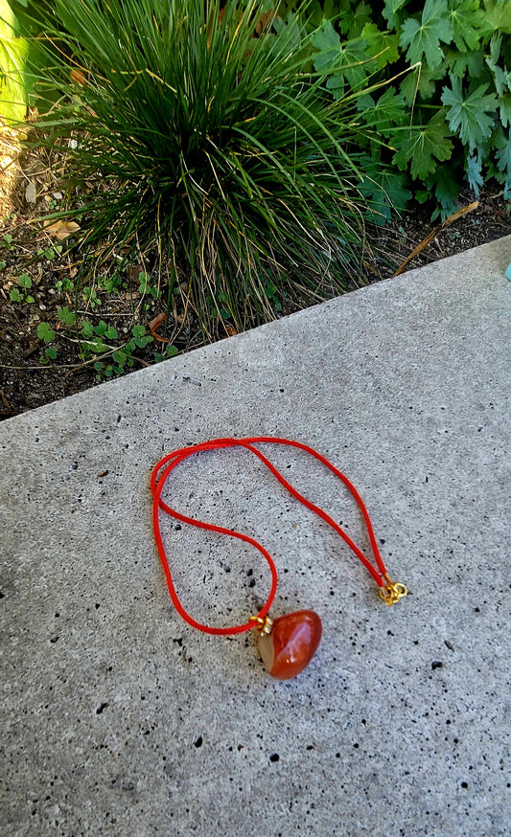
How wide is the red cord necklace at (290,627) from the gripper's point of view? 154 mm
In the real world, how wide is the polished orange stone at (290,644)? 32 mm
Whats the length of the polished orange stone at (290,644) 50 mm
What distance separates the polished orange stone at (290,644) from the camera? 424 mm
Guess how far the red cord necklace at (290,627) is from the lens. 428 mm
